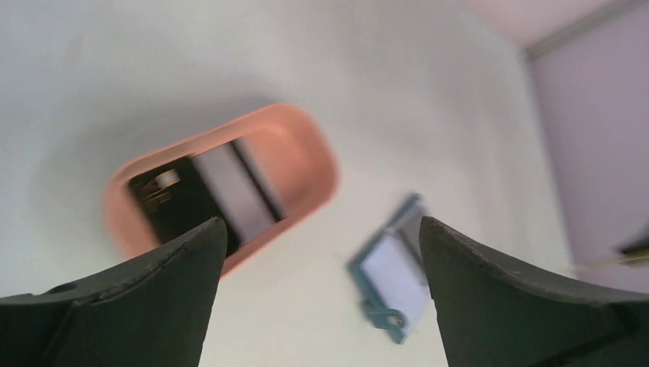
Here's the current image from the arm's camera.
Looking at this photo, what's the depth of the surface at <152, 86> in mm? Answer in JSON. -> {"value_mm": 271}
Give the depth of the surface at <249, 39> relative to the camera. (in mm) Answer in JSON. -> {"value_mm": 340}
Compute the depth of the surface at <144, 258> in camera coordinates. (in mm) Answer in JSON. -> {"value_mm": 97}
